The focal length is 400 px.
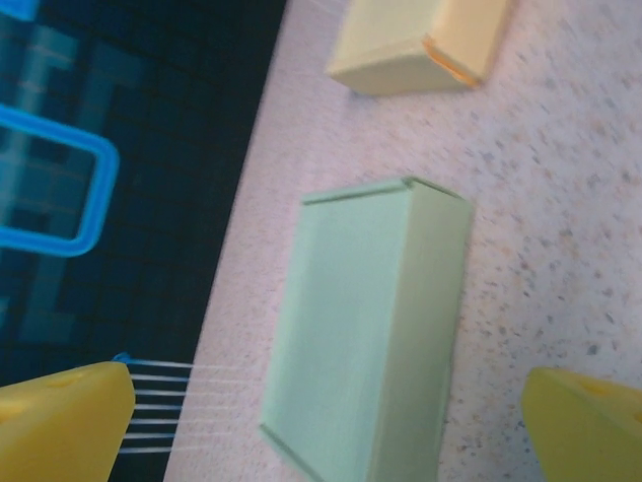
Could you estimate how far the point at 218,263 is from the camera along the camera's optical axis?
501 millimetres

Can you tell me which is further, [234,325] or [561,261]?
[234,325]

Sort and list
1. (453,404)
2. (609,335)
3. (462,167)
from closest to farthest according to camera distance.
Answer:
(609,335) < (453,404) < (462,167)

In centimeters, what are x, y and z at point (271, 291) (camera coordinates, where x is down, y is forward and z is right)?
(4.6, 36.1, -4.5)

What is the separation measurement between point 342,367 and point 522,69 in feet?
0.55

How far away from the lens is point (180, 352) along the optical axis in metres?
0.49

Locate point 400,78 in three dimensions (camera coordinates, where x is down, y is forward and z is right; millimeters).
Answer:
(-97, 234, 47)

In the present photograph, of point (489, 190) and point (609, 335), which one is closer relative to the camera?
point (609, 335)

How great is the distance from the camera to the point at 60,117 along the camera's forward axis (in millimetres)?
402

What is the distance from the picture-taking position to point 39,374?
421 mm

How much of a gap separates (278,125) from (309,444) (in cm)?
33.5

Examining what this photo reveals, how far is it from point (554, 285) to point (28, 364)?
494 millimetres

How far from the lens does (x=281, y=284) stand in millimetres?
348

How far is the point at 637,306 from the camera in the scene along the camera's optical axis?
131mm

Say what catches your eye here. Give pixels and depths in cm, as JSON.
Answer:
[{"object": "yellow box", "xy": [417, 44], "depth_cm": 19.3}, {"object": "green box", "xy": [371, 343], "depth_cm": 17.6}]

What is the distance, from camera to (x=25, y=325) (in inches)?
16.13

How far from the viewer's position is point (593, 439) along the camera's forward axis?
0.228 feet

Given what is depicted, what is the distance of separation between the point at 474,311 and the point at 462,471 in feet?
0.23
